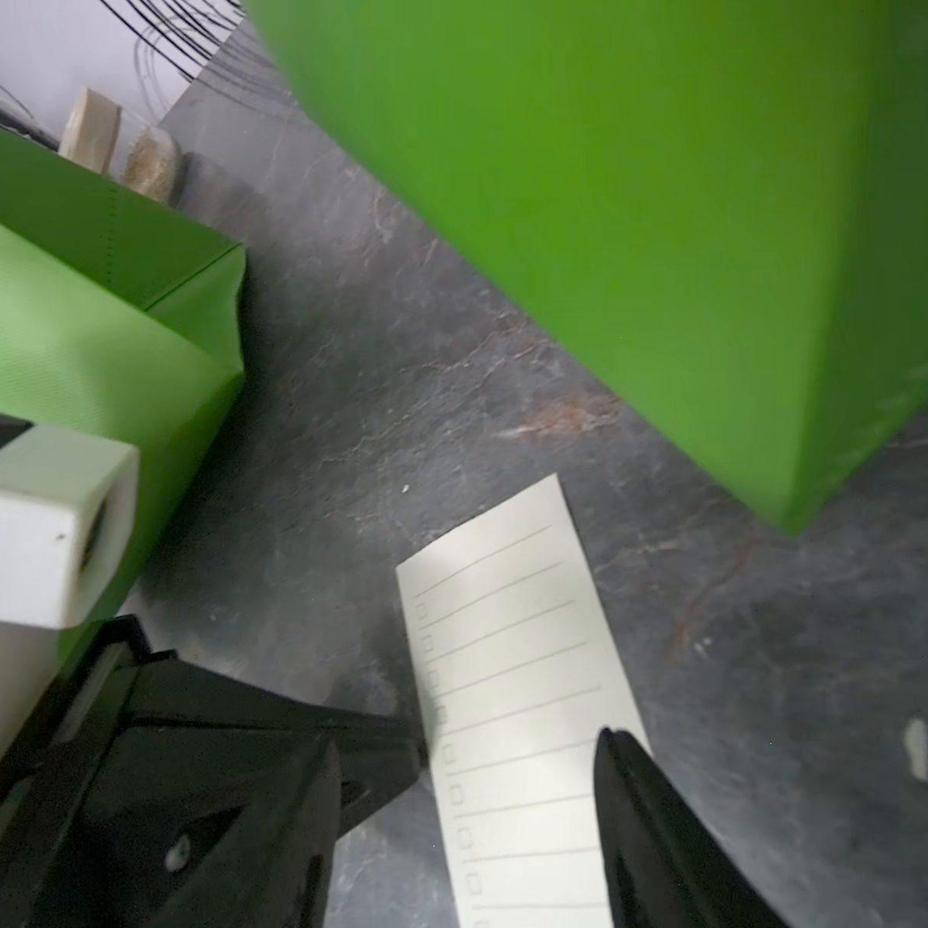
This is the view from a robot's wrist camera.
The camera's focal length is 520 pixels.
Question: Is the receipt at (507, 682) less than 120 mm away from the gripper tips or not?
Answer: Yes.

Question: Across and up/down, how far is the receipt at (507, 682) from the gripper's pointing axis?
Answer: 11 mm right; 28 mm down.

